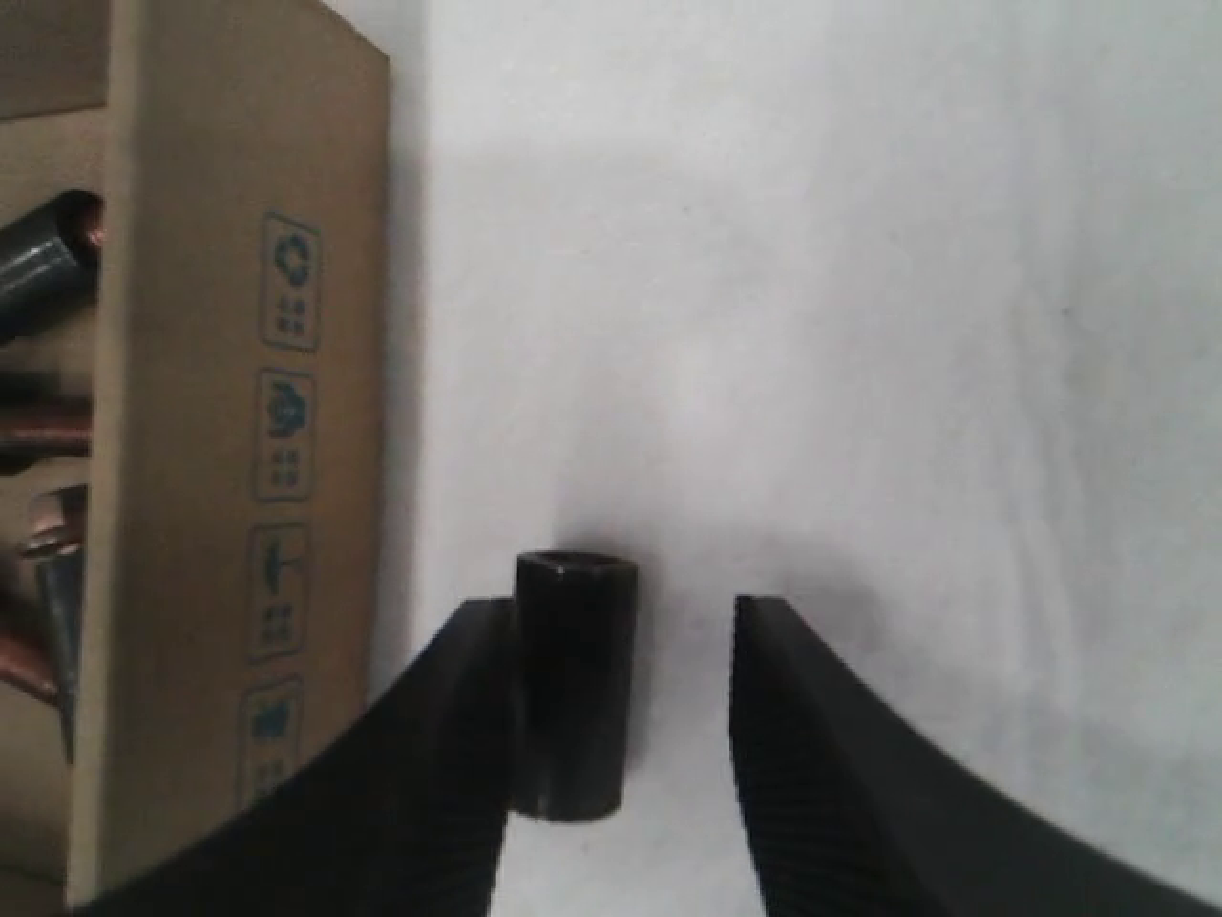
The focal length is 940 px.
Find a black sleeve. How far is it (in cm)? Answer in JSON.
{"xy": [573, 688], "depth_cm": 12.9}
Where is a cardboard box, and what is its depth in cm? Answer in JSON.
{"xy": [191, 478], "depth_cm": 11.5}
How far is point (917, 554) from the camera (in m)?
0.127
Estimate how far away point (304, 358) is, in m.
0.132
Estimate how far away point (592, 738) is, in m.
0.130
